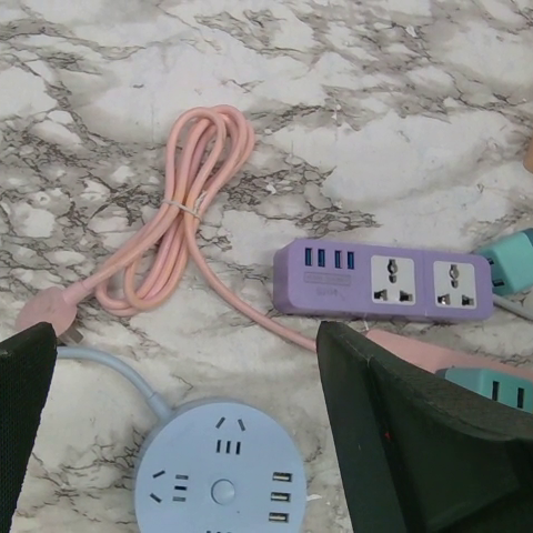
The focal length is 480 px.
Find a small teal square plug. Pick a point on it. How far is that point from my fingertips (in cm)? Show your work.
Where the fingertips would meet: pixel (186, 332), depth ≈ 14.9 cm
Small teal square plug: pixel (518, 255), depth ≈ 36.6 cm
Ahead = object depth − fingertip depth = 36.6 − 14.9 = 21.7 cm
Right of the fingertips ≈ 24.4 cm
Down from the fingertips ≈ -3.1 cm
Total distance = √(ahead² + right² + down²) = √(21.7² + 24.4² + (-3.1)²) = 32.8 cm
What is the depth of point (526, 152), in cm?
41.8
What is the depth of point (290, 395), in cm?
34.1
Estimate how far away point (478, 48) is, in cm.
43.1
